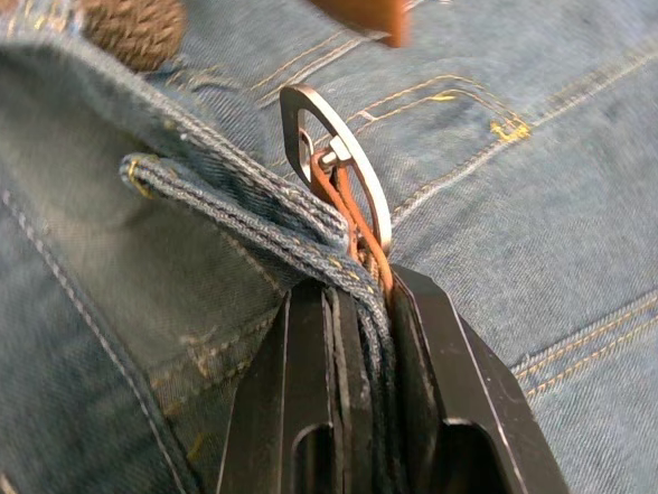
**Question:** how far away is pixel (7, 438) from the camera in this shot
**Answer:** 4.3 in.

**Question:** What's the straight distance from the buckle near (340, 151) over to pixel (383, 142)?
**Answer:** 3.4 in.

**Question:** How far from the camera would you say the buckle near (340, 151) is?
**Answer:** 3.5 in.

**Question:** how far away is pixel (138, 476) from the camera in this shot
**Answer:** 4.3 in.

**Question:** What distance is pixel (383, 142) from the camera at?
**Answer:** 6.7 in.

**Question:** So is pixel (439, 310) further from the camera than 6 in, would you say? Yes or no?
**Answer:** No.

